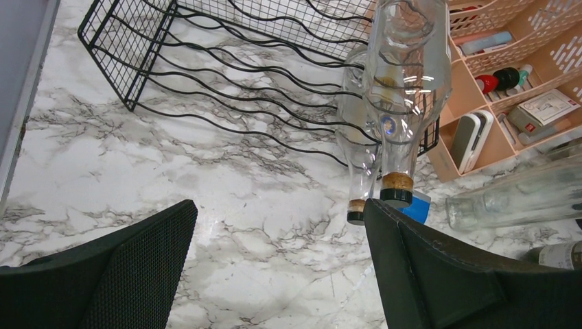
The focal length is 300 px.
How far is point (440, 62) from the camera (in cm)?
29.4
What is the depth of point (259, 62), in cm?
46.7
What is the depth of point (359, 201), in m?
0.360
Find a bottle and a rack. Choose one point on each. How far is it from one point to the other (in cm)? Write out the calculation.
Bottle: pixel (407, 72), depth ≈ 29.0 cm
Rack: pixel (138, 33), depth ≈ 43.0 cm
Difference across the image ≈ 35.4 cm
Depth difference = 43.0 − 29.0 = 14.0 cm
Distance = √(difference across the image² + depth difference²) = √(35.4² + 14.0²) = 38.1 cm
